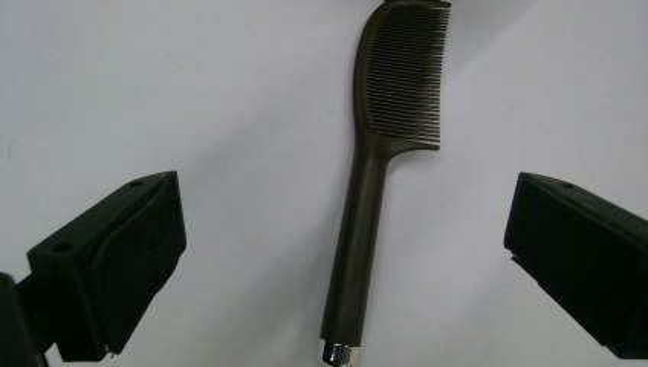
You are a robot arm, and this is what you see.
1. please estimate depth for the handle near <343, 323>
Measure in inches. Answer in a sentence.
The z-distance from the camera to the handle near <343, 323> is 5.8 inches.
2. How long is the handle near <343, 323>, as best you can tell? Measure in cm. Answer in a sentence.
The true length of the handle near <343, 323>, not its pixel size, is 9.5 centimeters.
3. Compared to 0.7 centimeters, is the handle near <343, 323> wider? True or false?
true
